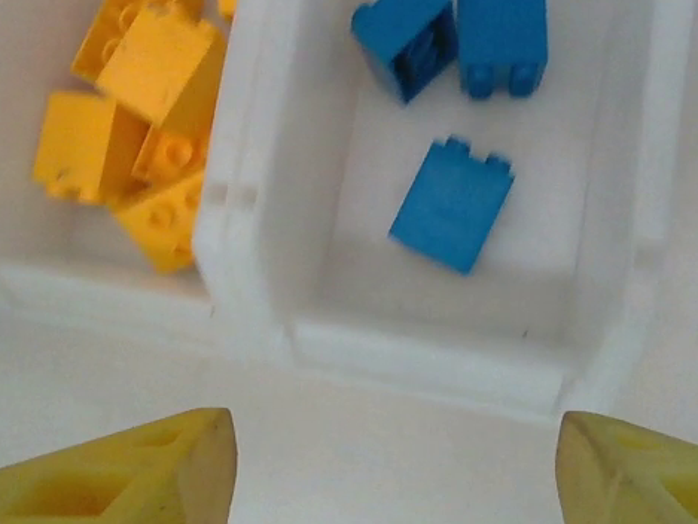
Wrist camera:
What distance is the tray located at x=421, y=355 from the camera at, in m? 0.191 m
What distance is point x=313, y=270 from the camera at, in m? 0.226 m
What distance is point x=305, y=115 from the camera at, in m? 0.191 m
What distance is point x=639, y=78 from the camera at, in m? 0.162 m
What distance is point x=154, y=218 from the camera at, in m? 0.230 m
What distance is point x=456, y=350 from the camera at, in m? 0.188 m
